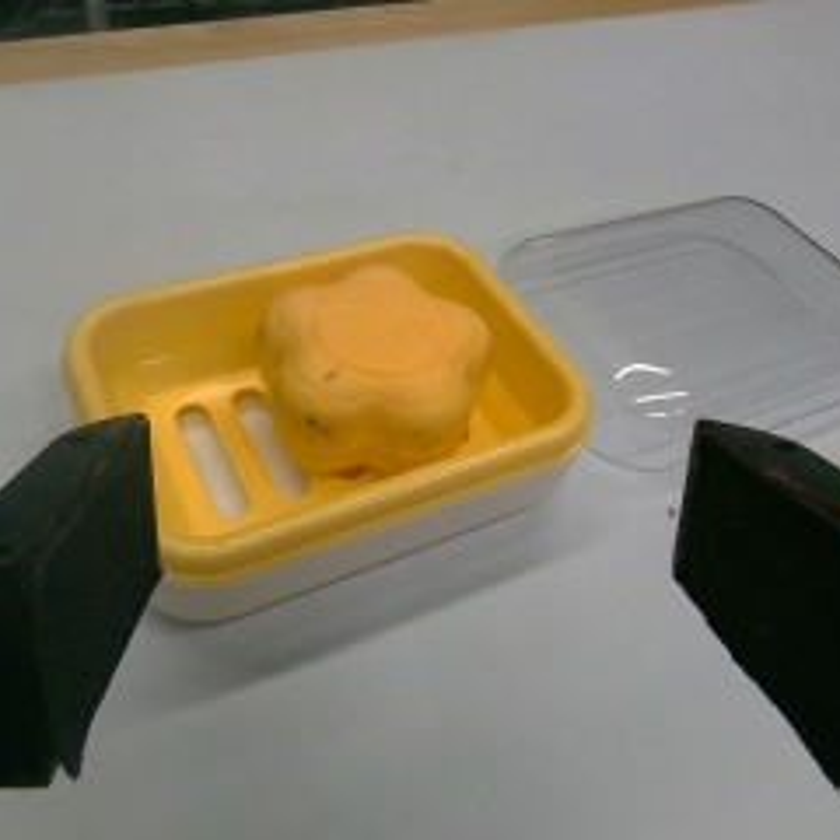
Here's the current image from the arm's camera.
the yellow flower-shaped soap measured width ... 60 mm
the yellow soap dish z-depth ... 170 mm
